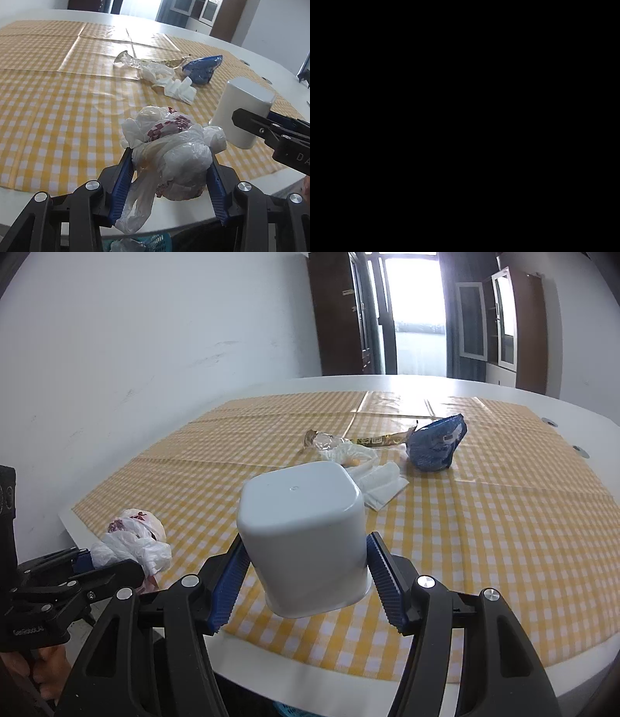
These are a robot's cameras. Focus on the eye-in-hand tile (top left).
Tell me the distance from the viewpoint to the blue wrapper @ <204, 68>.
Approx. 16.3 inches.
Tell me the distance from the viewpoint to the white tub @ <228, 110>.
Approx. 7.0 inches.
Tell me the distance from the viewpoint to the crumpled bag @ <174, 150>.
Approx. 3.8 inches.
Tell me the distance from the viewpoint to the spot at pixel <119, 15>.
Approx. 38.2 inches.
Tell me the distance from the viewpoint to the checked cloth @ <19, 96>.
Approx. 9.6 inches.
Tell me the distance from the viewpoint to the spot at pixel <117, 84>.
Approx. 13.8 inches.
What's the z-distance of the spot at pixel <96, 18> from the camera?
Approx. 31.0 inches.
